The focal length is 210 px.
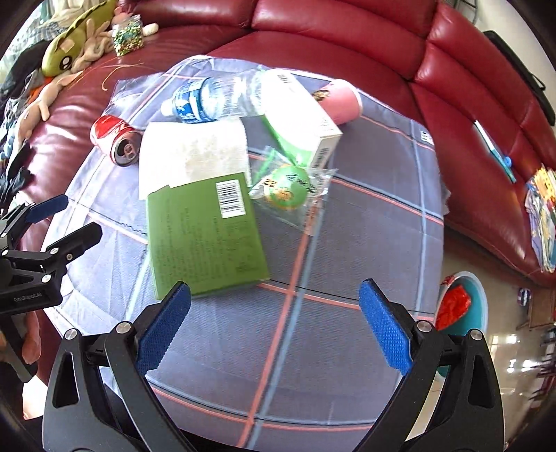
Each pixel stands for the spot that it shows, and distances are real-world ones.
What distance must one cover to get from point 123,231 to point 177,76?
331mm

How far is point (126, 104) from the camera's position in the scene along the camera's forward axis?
32.8cm

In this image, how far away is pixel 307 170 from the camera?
0.226 meters

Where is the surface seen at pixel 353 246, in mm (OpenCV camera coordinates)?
(92, 26, 240)

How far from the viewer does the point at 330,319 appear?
0.209 metres

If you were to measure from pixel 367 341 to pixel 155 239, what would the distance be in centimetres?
24.3

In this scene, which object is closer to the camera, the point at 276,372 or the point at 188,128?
the point at 276,372

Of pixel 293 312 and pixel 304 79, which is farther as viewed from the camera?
pixel 304 79

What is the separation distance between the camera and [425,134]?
1.103 ft

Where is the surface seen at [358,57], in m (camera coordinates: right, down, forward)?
(0.305, -0.613, 0.561)

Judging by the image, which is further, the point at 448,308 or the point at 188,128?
the point at 448,308

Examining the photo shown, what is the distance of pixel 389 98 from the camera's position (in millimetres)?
479

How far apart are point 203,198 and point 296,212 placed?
0.330 feet

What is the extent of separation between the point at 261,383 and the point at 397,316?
0.176m

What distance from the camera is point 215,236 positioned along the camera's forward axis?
16.3 cm

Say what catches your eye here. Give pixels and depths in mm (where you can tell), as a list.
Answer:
- white tissue (191,153): 222 mm
- flat green box (205,236): 162 mm
- pink cup (342,101): 253 mm
- red leather sofa (469,104)
- red cola can (116,139): 202 mm
- checked grey-blue cloth (365,236): 246 mm

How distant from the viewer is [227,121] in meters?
0.261

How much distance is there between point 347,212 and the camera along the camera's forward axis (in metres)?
0.254
